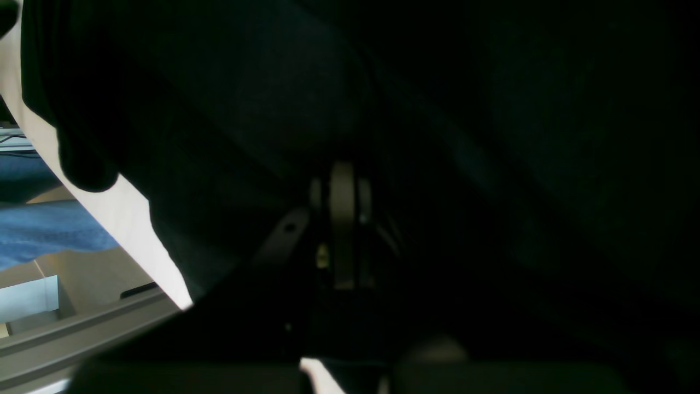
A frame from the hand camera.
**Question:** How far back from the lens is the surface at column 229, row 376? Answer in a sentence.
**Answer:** Relative to the camera, the surface at column 229, row 376 sits at a depth of 4 cm.

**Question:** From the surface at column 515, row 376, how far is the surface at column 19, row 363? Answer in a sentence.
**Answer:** The actual distance between the surface at column 515, row 376 and the surface at column 19, row 363 is close to 35 cm.

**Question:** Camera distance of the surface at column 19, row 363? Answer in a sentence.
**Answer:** From the lens, the surface at column 19, row 363 is about 22 cm away.

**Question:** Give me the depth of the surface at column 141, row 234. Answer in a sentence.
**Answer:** The estimated depth of the surface at column 141, row 234 from the camera is 22 cm.

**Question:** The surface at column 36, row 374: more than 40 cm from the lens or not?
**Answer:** No

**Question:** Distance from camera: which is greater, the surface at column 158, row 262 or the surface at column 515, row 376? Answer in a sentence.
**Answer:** Of the surface at column 158, row 262 and the surface at column 515, row 376, the camera is farther from the surface at column 158, row 262.

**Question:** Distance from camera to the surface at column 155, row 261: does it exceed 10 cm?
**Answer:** Yes

